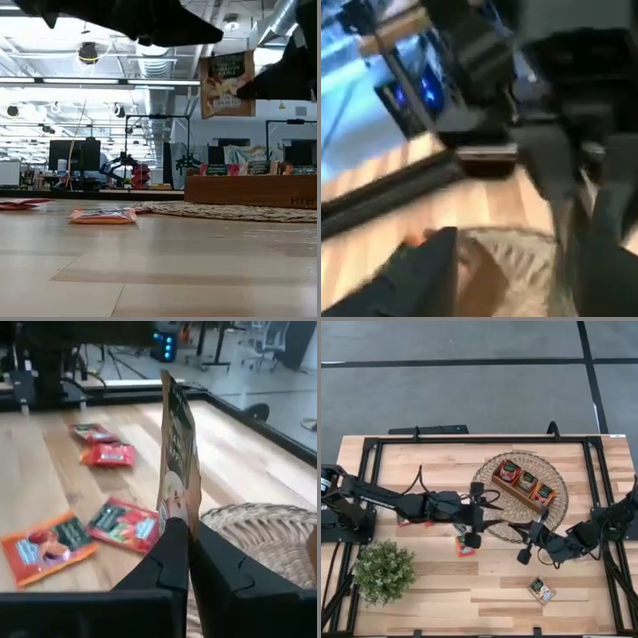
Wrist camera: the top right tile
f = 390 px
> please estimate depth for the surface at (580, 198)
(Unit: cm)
The camera is 18 cm from the surface at (580, 198).
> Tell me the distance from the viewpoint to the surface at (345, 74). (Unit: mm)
That's 4368 mm.
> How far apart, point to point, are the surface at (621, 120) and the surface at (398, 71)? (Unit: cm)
That's roughly 167 cm.
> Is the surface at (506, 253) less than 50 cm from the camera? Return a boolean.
True
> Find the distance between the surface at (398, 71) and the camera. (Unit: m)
It's roughly 1.76 m from the lens.
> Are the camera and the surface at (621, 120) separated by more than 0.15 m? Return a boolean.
True
